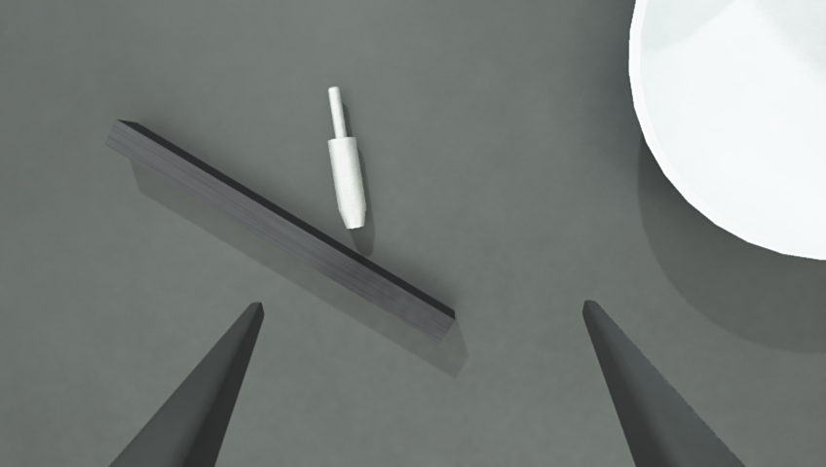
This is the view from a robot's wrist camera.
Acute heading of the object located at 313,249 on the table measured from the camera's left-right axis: 30°
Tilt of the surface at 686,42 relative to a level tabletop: 20°
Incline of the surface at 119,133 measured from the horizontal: 0°
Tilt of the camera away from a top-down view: 8°
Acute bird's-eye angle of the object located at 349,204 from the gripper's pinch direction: 82°
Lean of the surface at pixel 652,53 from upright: 43°
